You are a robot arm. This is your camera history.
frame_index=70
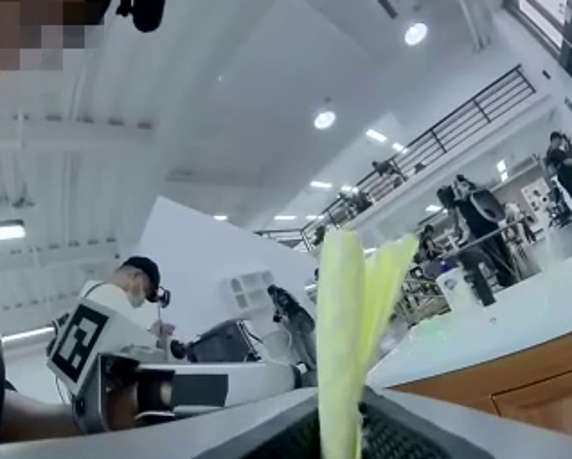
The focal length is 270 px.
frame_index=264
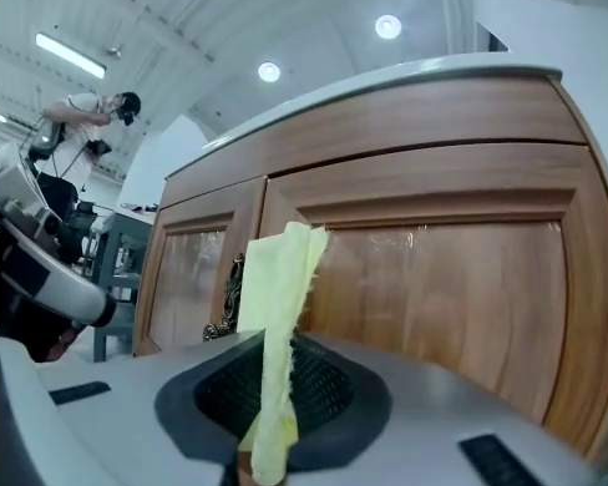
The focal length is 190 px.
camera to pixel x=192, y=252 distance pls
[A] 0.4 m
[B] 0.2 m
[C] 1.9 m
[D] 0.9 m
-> B
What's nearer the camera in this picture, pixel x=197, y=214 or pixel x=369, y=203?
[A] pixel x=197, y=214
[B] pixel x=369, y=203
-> B
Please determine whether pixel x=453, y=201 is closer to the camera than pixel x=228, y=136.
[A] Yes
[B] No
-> A
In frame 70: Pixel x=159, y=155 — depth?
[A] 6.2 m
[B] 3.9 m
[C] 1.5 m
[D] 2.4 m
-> D
